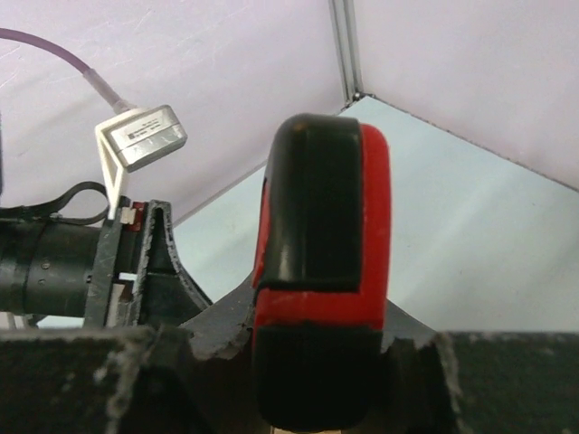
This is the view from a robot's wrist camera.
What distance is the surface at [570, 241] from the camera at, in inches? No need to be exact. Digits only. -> 19
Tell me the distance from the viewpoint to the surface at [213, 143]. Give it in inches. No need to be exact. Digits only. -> 28
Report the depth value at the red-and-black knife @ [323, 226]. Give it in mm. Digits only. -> 62
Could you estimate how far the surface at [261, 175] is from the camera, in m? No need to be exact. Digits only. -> 0.70
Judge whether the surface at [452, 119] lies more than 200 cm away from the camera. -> nope
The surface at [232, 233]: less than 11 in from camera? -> nope
